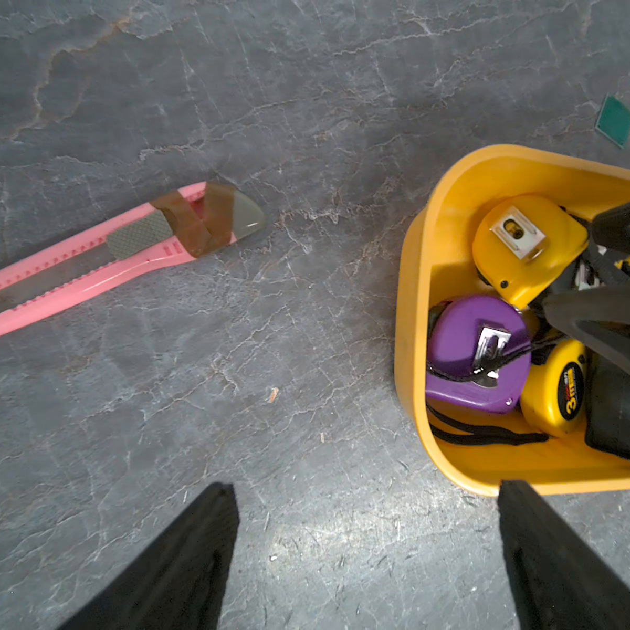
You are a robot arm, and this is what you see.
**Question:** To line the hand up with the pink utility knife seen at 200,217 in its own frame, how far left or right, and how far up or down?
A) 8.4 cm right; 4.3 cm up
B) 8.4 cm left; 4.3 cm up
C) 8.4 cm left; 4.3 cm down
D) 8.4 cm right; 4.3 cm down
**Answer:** B

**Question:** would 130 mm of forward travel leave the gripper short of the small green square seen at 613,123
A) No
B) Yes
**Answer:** B

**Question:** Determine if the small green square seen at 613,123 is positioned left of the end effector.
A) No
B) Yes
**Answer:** A

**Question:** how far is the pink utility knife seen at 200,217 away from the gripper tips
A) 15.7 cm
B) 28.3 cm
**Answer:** A

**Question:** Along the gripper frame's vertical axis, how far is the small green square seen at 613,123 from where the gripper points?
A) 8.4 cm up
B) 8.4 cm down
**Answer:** A

